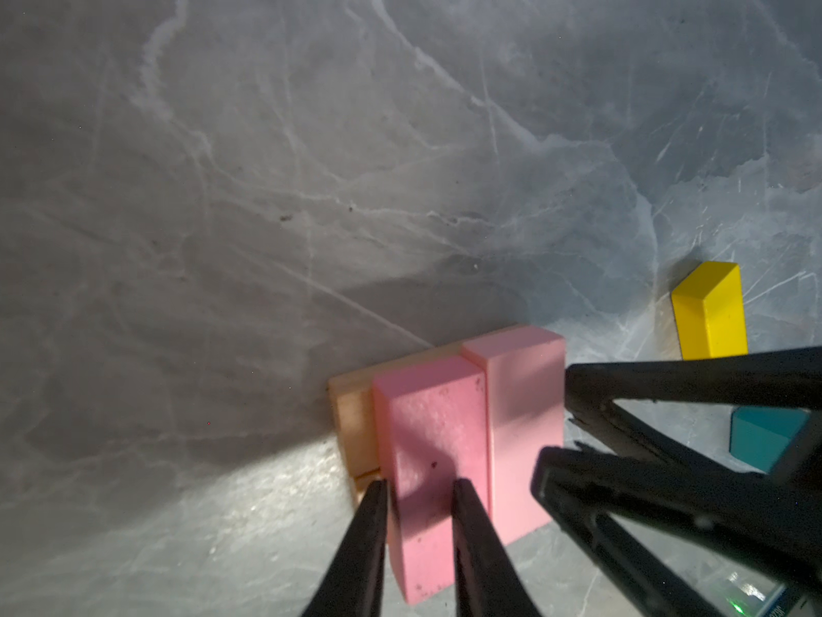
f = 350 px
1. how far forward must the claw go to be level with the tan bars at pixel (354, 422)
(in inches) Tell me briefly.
0.5 inches.
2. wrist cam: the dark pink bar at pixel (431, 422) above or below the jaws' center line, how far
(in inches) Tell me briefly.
Just 0.8 inches up.
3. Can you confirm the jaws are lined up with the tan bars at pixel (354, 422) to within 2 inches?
yep
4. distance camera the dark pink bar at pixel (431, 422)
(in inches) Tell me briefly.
I'd estimate 3.5 inches.
